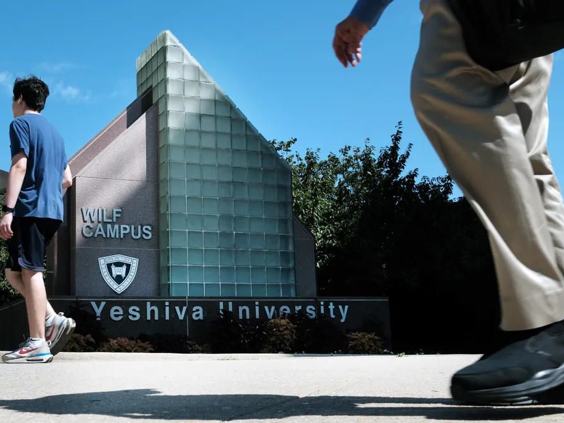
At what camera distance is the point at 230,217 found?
18.4m

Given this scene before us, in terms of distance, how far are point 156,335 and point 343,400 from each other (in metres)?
14.2

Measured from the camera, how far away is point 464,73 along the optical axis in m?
1.95

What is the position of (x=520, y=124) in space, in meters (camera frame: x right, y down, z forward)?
(0.65, -0.24, 1.93)

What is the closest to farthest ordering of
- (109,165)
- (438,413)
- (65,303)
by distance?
1. (438,413)
2. (65,303)
3. (109,165)

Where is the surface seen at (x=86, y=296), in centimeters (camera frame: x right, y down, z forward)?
(-456, 198, 1638)

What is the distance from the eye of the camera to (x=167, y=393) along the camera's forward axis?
2442 millimetres

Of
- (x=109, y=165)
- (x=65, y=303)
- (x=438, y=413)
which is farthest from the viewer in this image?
(x=109, y=165)

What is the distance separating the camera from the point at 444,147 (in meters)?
1.96

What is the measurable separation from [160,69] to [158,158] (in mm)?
2367

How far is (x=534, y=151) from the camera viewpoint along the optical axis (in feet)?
6.62

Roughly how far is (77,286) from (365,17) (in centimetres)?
1567

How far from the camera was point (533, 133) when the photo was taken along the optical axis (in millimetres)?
2060

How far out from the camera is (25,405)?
2110mm

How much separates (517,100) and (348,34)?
628 millimetres

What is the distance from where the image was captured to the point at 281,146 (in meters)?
38.1

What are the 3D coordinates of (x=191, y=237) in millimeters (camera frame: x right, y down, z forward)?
(-2313, 656, 17942)

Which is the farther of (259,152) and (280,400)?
(259,152)

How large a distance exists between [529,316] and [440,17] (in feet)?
2.79

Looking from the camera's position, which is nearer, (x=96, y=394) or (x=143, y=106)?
(x=96, y=394)

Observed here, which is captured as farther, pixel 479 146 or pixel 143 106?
pixel 143 106

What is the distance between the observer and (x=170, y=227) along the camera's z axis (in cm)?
1773

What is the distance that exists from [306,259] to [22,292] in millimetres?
14912
